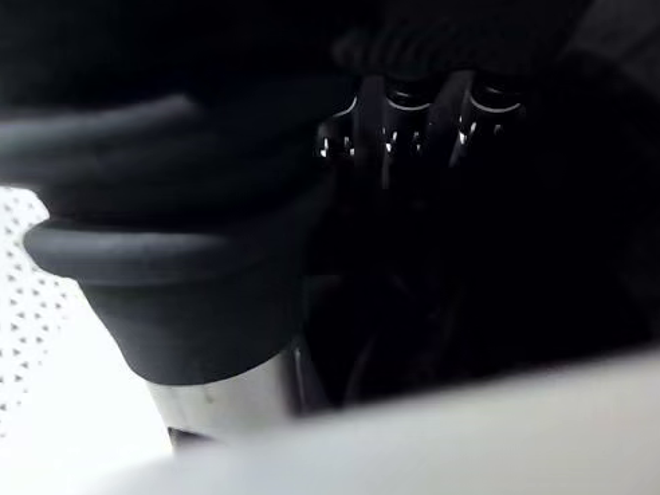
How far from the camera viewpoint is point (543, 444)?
0.09 m

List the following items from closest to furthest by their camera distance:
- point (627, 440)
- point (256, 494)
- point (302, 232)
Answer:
1. point (302, 232)
2. point (627, 440)
3. point (256, 494)

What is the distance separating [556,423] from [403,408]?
0.126 ft

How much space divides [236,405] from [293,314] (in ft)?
0.11

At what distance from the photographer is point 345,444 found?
108 mm

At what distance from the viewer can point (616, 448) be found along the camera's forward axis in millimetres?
84

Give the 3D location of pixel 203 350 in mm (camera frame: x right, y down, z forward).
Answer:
(-24, 20, 78)

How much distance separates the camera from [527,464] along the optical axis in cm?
8.6

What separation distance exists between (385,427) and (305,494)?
0.090 feet

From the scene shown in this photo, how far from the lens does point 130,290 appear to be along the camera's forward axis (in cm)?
6.3

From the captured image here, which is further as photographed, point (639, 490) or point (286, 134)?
point (639, 490)

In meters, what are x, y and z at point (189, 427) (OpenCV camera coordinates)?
(-0.035, 0.045, 0.101)

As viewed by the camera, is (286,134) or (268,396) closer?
(286,134)

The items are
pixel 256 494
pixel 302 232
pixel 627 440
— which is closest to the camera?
pixel 302 232

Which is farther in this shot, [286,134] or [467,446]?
[467,446]

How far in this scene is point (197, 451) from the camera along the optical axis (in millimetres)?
107

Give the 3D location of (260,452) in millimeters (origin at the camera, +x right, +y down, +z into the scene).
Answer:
(-21, 63, 121)

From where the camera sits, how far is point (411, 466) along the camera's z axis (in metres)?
0.10

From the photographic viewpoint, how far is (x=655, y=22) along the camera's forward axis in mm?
129

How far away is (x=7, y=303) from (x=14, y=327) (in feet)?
0.05

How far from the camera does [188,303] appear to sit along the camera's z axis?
0.07 m

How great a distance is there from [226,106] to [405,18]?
0.02 m

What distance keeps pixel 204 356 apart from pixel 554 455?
7.9 cm
